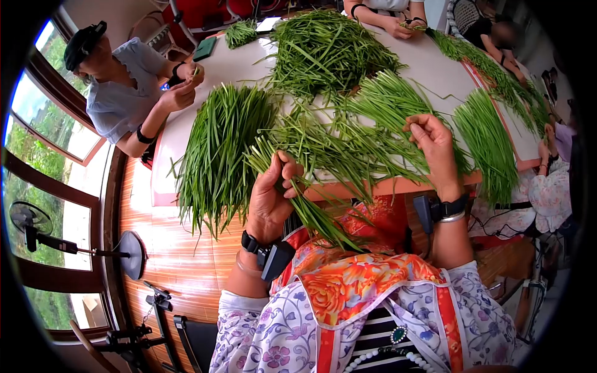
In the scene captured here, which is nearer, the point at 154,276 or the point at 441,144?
the point at 441,144

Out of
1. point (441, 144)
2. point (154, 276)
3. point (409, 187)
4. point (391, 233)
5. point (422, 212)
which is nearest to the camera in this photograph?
point (441, 144)

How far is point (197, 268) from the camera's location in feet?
3.46

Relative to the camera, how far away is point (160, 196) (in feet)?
1.35

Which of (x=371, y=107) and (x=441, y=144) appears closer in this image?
(x=441, y=144)

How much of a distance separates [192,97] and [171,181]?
242mm

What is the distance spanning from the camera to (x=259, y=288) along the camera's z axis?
282 mm

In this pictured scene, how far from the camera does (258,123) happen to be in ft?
1.36

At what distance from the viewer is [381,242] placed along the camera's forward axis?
15.45 inches

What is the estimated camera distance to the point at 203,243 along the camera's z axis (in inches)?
43.19

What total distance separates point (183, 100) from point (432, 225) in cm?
64.4

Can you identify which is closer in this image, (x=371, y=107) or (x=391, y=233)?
(x=371, y=107)

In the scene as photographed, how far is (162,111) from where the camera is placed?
0.42 m

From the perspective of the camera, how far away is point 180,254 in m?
1.08

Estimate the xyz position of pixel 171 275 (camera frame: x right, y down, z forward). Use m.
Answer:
(-0.896, 0.710, 1.026)

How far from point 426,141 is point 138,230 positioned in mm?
1949

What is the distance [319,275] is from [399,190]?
0.24 metres

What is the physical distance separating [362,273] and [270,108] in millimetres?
405

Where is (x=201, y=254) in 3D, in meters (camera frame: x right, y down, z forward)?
(-0.629, 0.514, 1.085)

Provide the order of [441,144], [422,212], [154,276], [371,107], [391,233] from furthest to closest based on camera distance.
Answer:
[154,276] → [391,233] → [371,107] → [422,212] → [441,144]

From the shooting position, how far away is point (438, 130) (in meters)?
0.24

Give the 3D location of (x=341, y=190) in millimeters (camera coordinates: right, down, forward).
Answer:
(89, 26, 368)

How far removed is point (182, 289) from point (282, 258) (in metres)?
1.28
